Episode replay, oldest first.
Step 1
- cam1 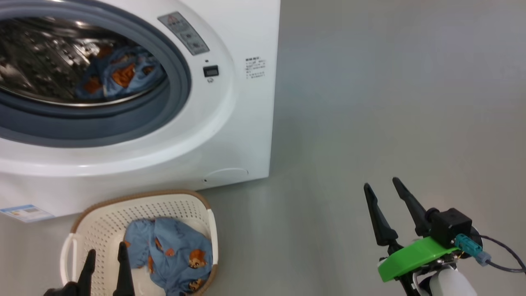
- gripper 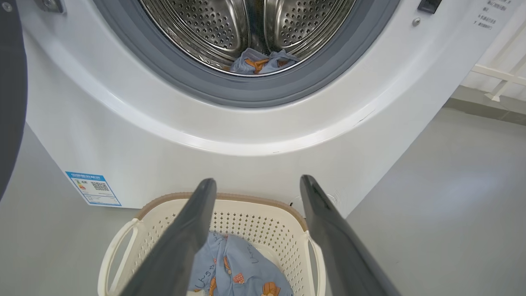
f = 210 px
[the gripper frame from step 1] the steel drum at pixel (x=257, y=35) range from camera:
0.524 meters
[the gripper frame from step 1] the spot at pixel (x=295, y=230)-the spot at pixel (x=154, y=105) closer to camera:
the spot at pixel (x=154, y=105)
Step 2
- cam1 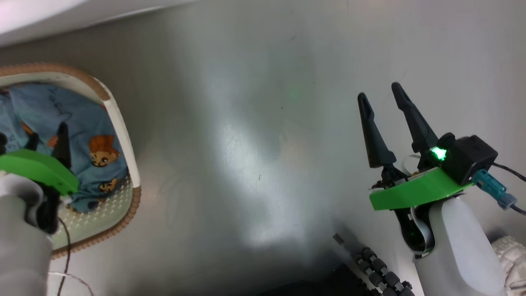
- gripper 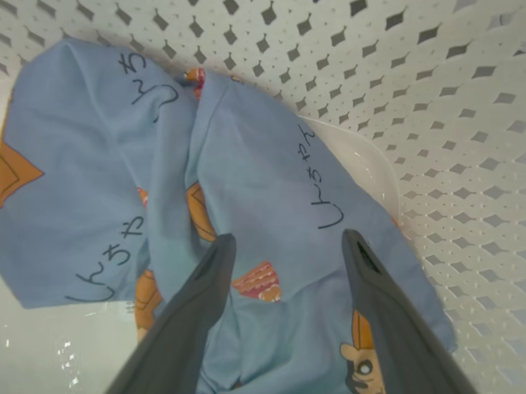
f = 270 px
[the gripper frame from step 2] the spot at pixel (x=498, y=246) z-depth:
0.093 meters
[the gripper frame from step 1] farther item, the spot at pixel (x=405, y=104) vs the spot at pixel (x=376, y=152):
the spot at pixel (x=376, y=152)
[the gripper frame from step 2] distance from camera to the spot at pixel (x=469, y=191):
0.098 meters
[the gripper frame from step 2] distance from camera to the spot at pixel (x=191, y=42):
0.089 meters
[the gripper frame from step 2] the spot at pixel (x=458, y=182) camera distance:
0.101 meters
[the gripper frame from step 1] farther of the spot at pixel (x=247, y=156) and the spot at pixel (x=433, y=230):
the spot at pixel (x=433, y=230)
